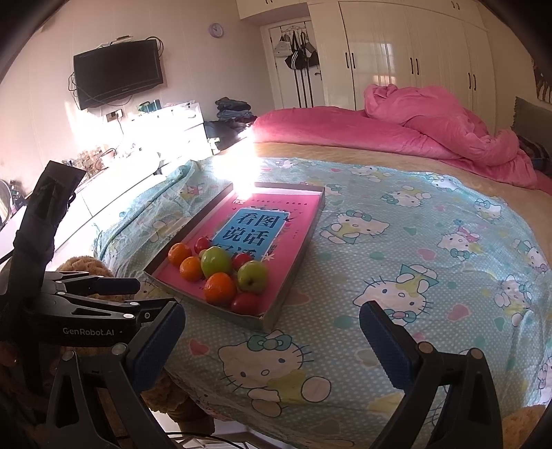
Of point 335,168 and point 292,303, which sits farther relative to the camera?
point 335,168

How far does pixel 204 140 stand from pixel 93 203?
1027mm

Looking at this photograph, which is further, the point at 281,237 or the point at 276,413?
the point at 281,237

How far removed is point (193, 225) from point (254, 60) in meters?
3.238

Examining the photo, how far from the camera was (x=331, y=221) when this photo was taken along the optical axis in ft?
1.233

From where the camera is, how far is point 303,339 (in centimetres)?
22.0

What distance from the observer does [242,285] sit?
0.249 m

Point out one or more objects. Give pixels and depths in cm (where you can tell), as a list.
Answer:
- dresser [166, 128]: 123.2 cm
- wall television [117, 73]

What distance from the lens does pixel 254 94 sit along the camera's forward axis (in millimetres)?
2518

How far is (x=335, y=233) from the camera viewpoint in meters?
0.351

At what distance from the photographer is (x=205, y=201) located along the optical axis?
1.655ft

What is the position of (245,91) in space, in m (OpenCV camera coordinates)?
(-0.387, -2.030, 2.332)

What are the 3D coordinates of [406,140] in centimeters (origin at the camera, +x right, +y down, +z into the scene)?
(50.2, -38.3, 61.5)

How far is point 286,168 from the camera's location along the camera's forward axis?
59.7 centimetres

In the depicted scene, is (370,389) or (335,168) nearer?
(370,389)

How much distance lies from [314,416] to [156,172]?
1.525 meters

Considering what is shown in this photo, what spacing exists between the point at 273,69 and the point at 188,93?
1846 millimetres

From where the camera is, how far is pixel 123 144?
1.065m
